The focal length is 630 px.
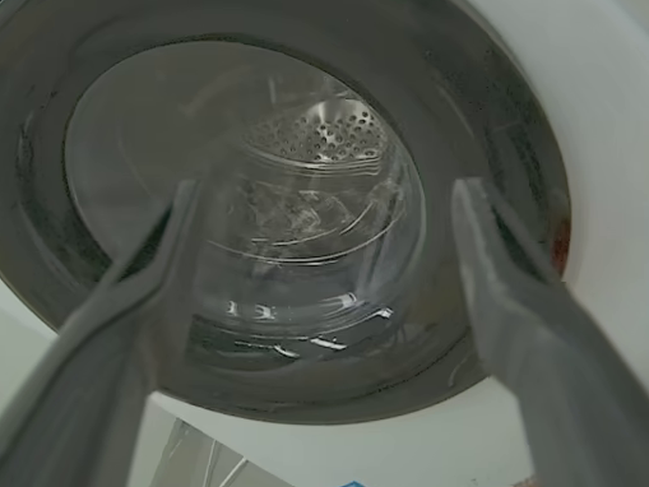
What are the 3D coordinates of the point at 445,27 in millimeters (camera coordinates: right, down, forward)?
(69, -124, 351)

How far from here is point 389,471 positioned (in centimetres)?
74.6

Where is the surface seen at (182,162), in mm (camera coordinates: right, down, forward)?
(-125, -71, 548)

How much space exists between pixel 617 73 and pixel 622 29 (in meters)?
0.03

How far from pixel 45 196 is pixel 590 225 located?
1.452ft

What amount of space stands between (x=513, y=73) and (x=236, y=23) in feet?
0.58

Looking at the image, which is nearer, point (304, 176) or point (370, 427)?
point (304, 176)

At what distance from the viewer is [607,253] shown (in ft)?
1.63

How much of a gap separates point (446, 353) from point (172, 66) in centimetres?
32.6

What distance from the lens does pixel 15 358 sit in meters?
1.27

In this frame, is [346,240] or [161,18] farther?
[346,240]

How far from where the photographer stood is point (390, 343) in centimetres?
57.0

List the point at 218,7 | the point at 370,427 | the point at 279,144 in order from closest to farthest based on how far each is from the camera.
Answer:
the point at 218,7, the point at 279,144, the point at 370,427

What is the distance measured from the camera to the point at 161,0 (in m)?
0.38

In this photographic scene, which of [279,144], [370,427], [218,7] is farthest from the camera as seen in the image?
[370,427]

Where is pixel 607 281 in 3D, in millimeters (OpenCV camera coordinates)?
(228, 30, 518)

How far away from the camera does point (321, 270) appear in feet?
2.02

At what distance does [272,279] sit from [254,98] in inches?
8.06

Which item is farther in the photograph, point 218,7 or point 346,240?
point 346,240

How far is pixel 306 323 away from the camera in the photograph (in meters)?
0.63

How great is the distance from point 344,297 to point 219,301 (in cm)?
12.4

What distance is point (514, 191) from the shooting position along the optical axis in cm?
42.2

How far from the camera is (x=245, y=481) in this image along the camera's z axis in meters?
1.29
